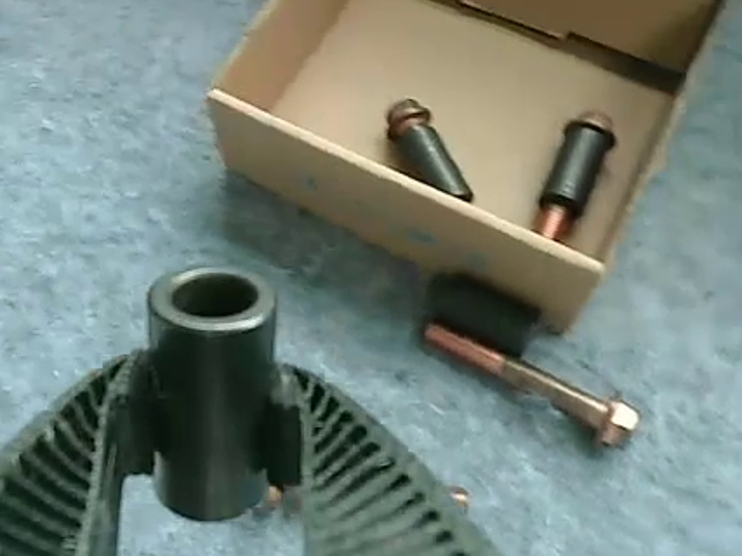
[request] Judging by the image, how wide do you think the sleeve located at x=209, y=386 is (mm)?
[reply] 23 mm
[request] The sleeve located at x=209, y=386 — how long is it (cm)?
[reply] 3.8 cm
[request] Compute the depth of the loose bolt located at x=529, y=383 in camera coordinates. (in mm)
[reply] 269 mm
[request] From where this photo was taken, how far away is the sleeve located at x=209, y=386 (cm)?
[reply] 10.6 cm
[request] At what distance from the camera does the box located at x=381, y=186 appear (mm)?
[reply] 272 mm
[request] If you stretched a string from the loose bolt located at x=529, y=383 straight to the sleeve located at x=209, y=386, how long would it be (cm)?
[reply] 19.3 cm
